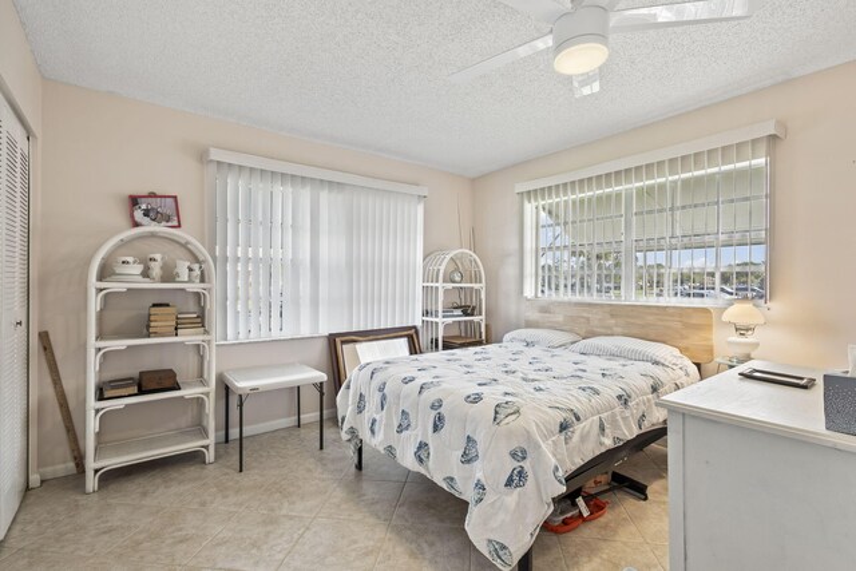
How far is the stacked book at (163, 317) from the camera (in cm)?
274.4
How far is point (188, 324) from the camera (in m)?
2.859
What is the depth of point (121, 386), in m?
2.605
